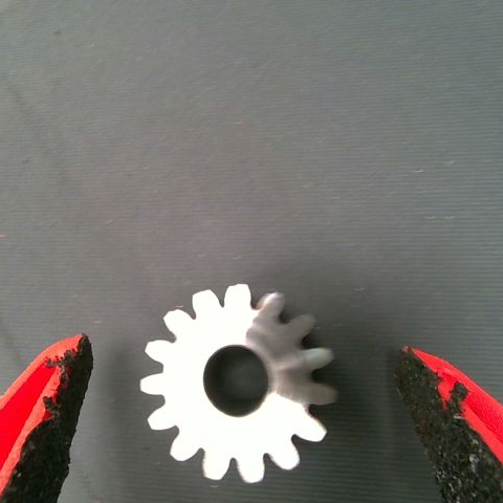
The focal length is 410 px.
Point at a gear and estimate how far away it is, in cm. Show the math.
Position in the image: (255, 434)
Opposite edges: (224, 302), (256, 481)
Span in the image = sqrt((256 - 224)**2 + (481 - 302)**2) = 182 px
Actual span ~ 3.7 cm
Depth = focal length * actual span / span in the image = 410 * 3.7 / 182 = 8.3 cm
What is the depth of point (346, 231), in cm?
11.3
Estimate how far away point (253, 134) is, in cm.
12.2
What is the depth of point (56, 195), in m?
0.128
